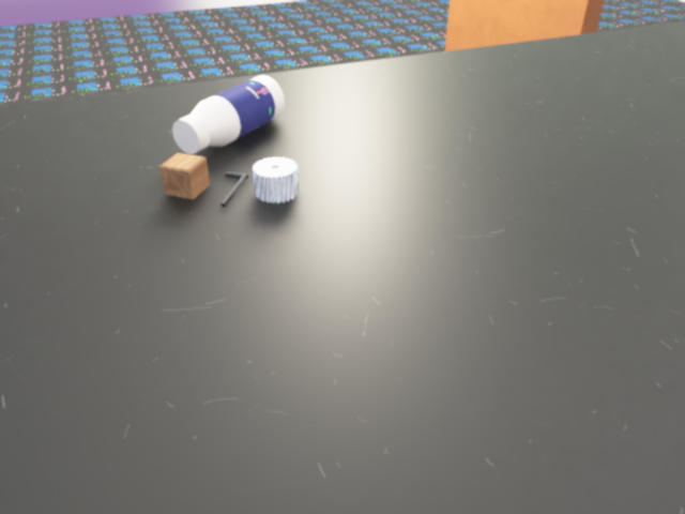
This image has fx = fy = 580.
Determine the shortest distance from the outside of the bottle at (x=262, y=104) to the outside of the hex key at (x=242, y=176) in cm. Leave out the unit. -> 4
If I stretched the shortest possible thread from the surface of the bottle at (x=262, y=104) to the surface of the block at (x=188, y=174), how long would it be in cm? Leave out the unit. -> 3
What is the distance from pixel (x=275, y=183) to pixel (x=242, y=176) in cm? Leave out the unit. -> 5
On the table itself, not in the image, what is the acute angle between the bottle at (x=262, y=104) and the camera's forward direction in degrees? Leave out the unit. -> 31
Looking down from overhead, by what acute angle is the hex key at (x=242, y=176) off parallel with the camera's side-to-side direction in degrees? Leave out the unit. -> 78
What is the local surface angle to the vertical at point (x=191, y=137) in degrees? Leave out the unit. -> 0
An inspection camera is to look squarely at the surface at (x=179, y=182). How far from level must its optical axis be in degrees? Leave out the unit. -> 0
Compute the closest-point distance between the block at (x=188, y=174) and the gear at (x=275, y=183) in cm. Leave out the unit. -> 4
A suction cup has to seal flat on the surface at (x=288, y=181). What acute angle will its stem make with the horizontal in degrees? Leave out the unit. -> 1
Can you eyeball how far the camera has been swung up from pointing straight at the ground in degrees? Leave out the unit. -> 55
